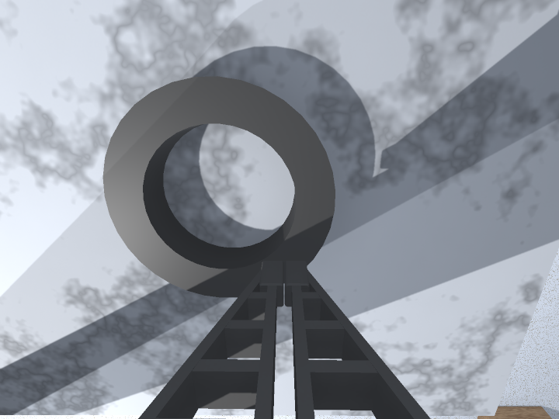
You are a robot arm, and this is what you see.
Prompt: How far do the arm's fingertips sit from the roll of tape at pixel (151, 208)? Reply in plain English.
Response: The distance from the fingertips to the roll of tape at pixel (151, 208) is 8.1 centimeters.

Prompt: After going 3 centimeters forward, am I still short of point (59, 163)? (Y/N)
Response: Y

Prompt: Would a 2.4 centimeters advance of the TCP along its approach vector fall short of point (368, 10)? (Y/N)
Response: Y

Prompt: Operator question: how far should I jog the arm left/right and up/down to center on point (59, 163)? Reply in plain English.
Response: Before approaching point (59, 163), the arm must first move 12.7 centimeters to the left and 3.1 centimeters up.

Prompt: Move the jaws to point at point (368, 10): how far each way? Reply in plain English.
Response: Getting the TCP in line with point (368, 10) takes 3.8 centimeters to the right and 10.3 centimeters up.

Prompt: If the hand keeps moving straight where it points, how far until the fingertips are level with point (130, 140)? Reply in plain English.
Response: The gripper's remaining advance to be level with point (130, 140) is 3.4 centimeters.

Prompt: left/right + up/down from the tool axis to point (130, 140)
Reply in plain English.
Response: Getting the TCP in line with point (130, 140) takes 7.1 centimeters to the left and 4.6 centimeters up.

